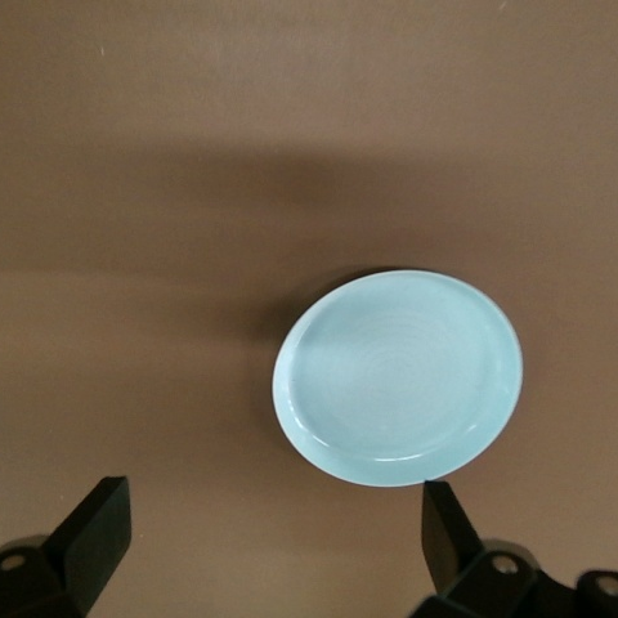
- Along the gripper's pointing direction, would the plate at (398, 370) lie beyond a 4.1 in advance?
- yes
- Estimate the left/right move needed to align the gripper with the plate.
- Around 3.0 in to the right.
